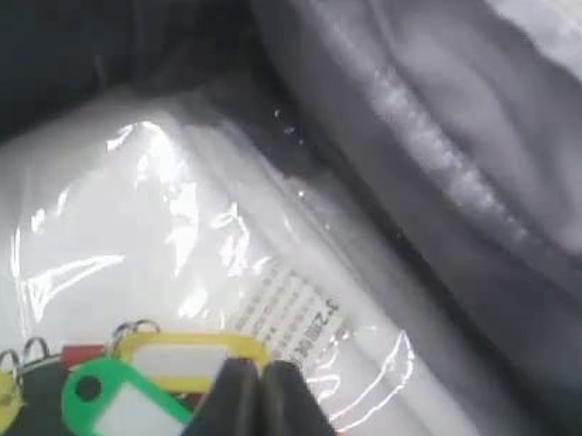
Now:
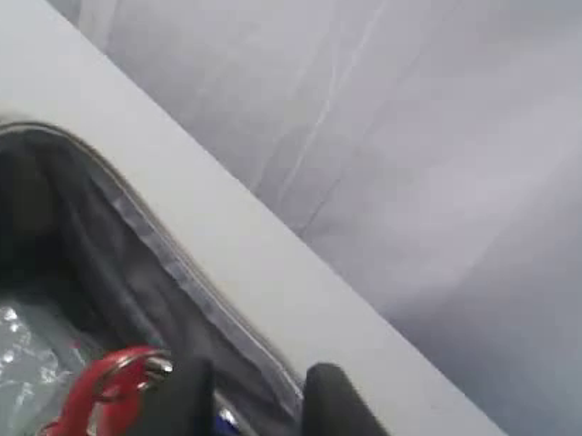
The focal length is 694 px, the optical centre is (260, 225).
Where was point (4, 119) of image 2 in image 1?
out of view
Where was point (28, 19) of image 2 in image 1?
out of view
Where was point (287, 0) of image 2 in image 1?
out of view
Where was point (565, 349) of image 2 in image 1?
out of view
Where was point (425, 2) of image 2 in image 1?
out of view
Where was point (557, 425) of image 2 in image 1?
out of view
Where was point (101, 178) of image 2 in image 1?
out of view
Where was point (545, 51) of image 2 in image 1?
out of view
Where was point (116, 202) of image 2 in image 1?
out of view
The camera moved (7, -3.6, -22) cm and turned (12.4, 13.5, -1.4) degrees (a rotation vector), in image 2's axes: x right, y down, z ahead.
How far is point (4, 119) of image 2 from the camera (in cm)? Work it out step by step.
In image 1: out of view, so can't triangulate
Estimated depth ≈ 37.7 cm
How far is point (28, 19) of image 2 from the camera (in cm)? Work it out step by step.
In image 1: out of view, so can't triangulate
Estimated depth ≈ 82.9 cm
